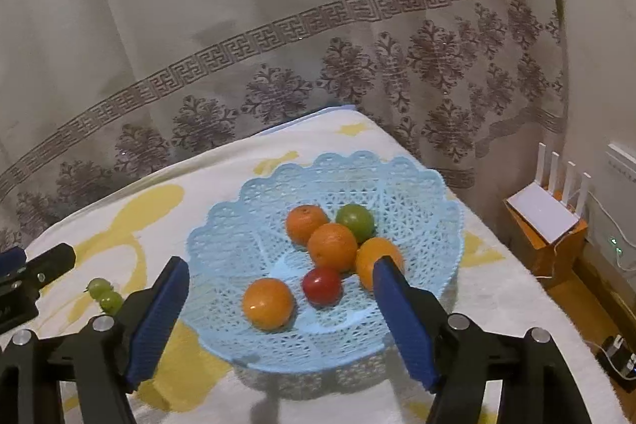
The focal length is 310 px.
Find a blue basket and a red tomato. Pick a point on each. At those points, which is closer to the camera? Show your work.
Blue basket: pixel (244, 243), depth: about 28.1 cm
Red tomato: pixel (321, 284), depth: about 20.7 cm
Depths: 20.7 < 28.1
Closer: red tomato
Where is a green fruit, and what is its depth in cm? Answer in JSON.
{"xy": [355, 216], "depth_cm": 24.7}
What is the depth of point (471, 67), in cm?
57.8
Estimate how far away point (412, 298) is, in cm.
8.6
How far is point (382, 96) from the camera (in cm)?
57.1
